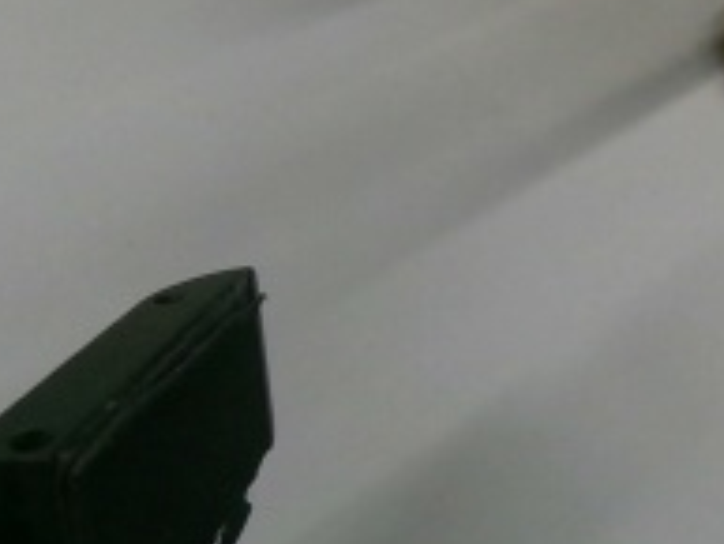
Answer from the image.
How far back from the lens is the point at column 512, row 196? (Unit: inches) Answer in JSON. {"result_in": 6.8}
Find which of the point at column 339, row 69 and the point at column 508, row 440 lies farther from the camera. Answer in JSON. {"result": "point at column 339, row 69"}
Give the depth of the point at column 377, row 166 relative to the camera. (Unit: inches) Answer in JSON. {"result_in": 7.1}
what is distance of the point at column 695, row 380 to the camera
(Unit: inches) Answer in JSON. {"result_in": 5.7}
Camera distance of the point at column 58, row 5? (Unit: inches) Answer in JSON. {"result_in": 8.4}
